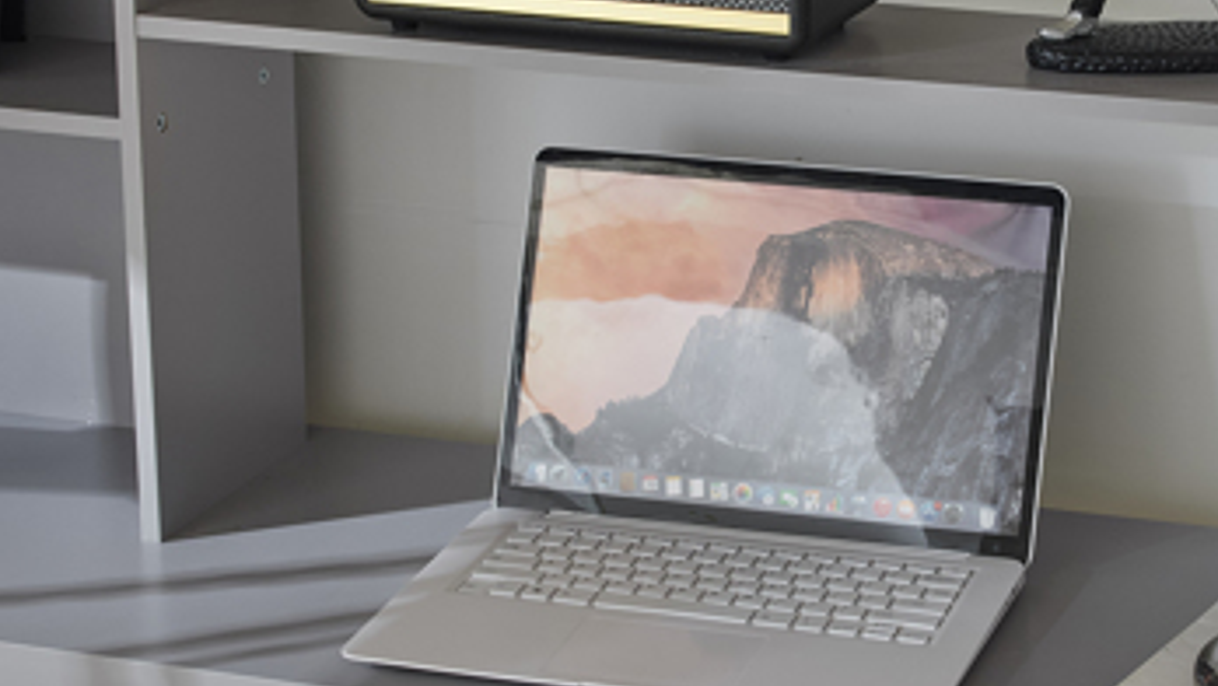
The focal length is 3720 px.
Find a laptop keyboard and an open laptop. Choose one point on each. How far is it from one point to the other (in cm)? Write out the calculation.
Laptop keyboard: pixel (719, 579), depth ≈ 205.0 cm
Open laptop: pixel (757, 439), depth ≈ 211.3 cm
Gap across the image ≈ 7.6 cm
Depth gap = 211.3 - 205.0 = 6.3 cm
Distance = sqrt(gap across the image^2 + depth gap^2) = sqrt(7.6^2 + 6.3^2) = 9.9 cm
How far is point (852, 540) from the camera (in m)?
2.10
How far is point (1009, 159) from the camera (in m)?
2.17
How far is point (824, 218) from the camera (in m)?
2.12
